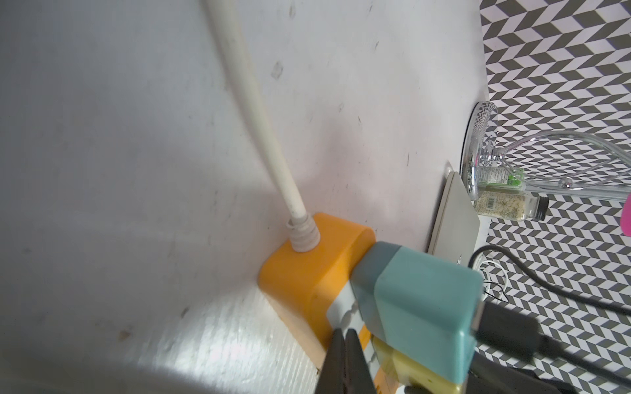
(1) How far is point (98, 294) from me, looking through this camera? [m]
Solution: The camera is 0.061 m from point (98, 294).
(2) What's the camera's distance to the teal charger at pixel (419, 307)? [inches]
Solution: Looks like 3.3 in.
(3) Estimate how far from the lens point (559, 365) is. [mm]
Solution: It's roughly 697 mm from the lens.
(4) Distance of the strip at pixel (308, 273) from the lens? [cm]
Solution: Looks like 8.9 cm.
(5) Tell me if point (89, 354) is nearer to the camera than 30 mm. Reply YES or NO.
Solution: NO
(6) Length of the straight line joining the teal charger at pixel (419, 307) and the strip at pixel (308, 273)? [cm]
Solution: Around 4.4 cm.
